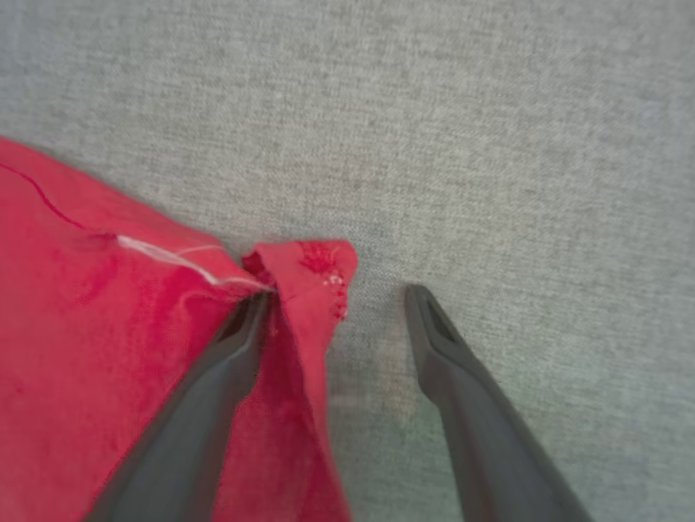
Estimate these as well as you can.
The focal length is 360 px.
Input: how far is the point at [113, 362] from the point at [67, 179] in real life
Give it in inches.
Output: 2.1 inches
Input: Along the viewing direction, how far away is the point at [113, 362]? Give it in inches.
Output: 3.8 inches
Input: The point at [225, 20] is how far from the camera? Give it in inches.
Output: 3.6 inches
Input: I'd like the distance from the camera to the point at [525, 31]. Give it in inches.
Output: 3.7 inches
Input: How far do you reckon the point at [142, 306] is from the point at [61, 368]? Give it in inches.
Output: 1.3 inches
Input: What's the z-distance of the point at [268, 80] from the camera? Give it in inches.
Output: 3.7 inches
